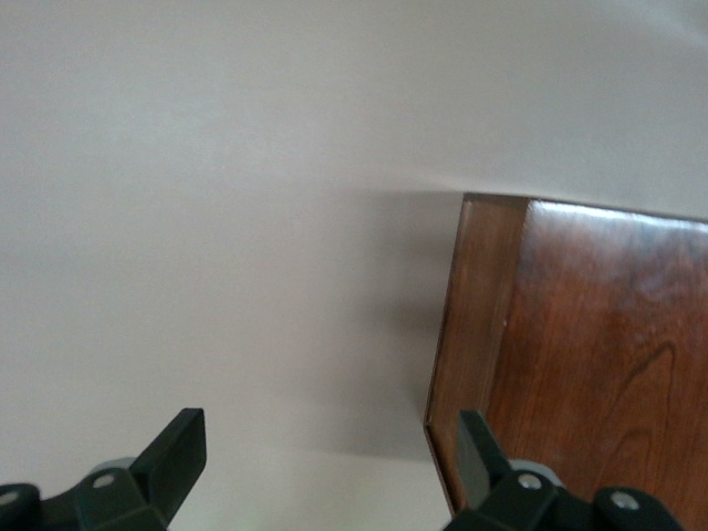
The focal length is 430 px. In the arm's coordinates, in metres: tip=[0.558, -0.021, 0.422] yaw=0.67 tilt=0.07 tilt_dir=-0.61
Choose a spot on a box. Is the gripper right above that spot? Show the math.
Box: at (586, 364)
Spot straight below the gripper: (343, 266)
Offset right in the image ≈ 0.228 m
Offset up in the image ≈ -0.065 m
Image right, in the arm's axes = (cos(yaw), sin(yaw)) = (cos(0.67), sin(0.67)) = (0.784, 0.621)
Image up, in the arm's axes = (-sin(yaw), cos(yaw)) = (-0.621, 0.784)
Move = offset right × image right + offset up × image up = 0.228 × (0.784, 0.621) + (-0.065) × (-0.621, 0.784) = (0.219, 0.091) m
New position = tip + move = (0.558, -0.021) + (0.219, 0.091) = (0.777, 0.070) m
Length of the move = √(0.219² + 0.091²) = 0.237 m
Lined up (within 0.02 m)? 0.237 ≥ 0.02, so no
